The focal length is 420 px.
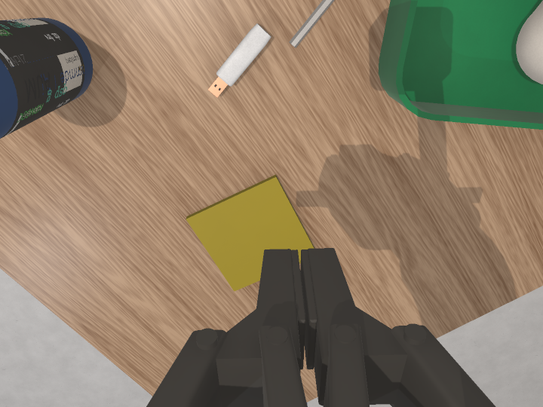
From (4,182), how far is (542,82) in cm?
38.0

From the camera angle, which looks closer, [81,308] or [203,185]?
[203,185]

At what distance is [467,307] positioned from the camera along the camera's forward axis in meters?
0.382

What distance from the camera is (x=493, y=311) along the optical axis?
54.97 inches

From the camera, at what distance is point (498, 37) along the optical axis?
28.0 cm

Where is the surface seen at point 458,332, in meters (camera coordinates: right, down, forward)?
(0.639, 0.441, 1.432)

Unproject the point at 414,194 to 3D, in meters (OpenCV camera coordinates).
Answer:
(0.113, -0.007, 0.331)

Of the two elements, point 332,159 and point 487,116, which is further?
point 332,159

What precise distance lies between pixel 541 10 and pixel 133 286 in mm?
354

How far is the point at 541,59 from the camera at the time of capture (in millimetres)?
248

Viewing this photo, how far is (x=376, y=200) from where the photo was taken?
33.3 cm

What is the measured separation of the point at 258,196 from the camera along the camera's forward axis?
323 millimetres

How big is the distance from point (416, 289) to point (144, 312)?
24.3cm

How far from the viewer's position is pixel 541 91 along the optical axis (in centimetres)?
29.6

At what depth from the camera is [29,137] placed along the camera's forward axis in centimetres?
30.3

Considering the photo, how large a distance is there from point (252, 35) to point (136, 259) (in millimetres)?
202

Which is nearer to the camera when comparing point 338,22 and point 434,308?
point 338,22
